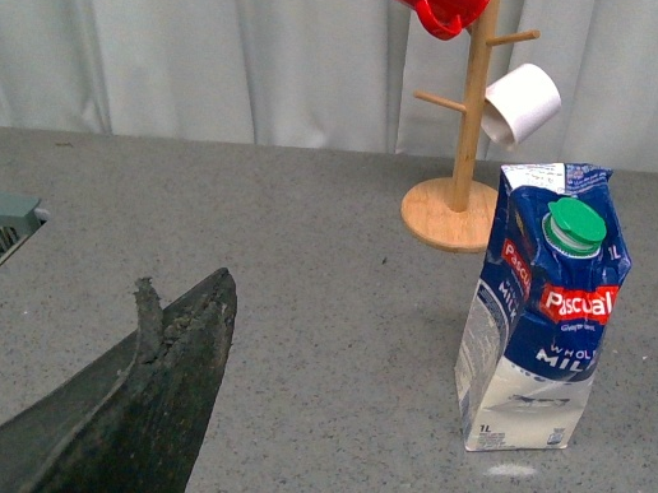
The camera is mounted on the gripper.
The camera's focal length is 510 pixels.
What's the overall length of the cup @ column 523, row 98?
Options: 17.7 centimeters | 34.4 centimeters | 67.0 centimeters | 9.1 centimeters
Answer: 9.1 centimeters
